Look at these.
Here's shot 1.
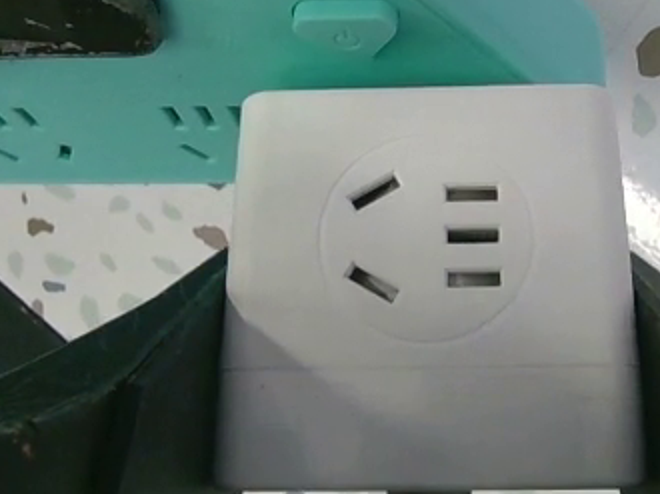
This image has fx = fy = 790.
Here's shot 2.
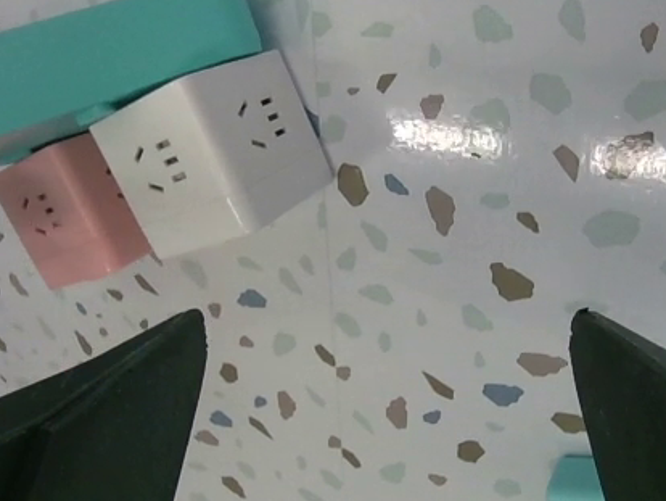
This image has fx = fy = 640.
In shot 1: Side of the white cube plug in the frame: right.
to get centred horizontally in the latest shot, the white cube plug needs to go right.
